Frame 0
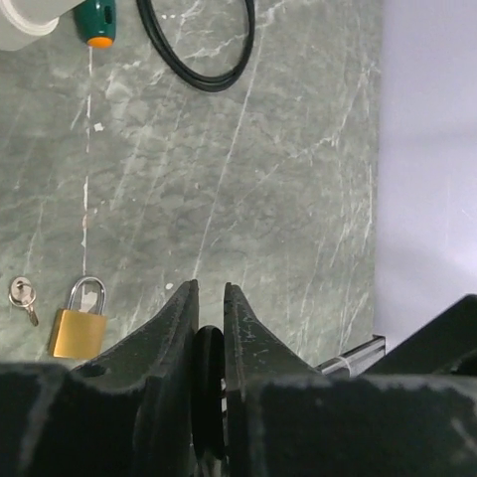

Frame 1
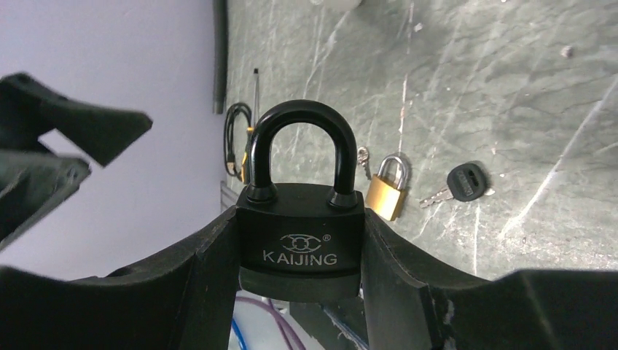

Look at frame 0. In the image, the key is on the left.
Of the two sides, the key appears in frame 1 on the right.
